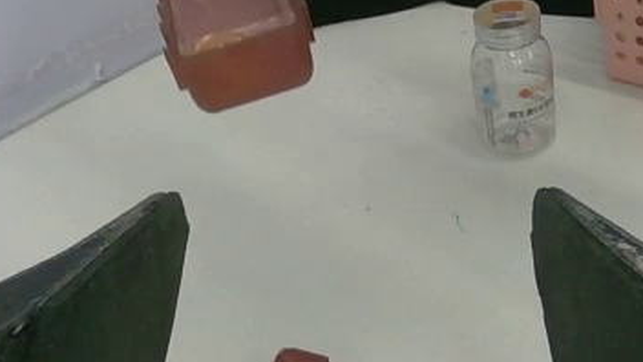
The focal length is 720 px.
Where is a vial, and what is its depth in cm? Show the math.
Position in the image: (510, 57)
Endpoints: (472, 78), (552, 75)
Size in the image = sqrt((552 - 472)^2 + (78 - 75)^2) = 80 px
True size ≈ 4.8 cm
Depth = focal length * true size / size in the image = 720 * 4.8 / 80 = 43.2 cm
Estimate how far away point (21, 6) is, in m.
0.632
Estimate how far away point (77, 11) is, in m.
0.668
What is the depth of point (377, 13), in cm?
67.0
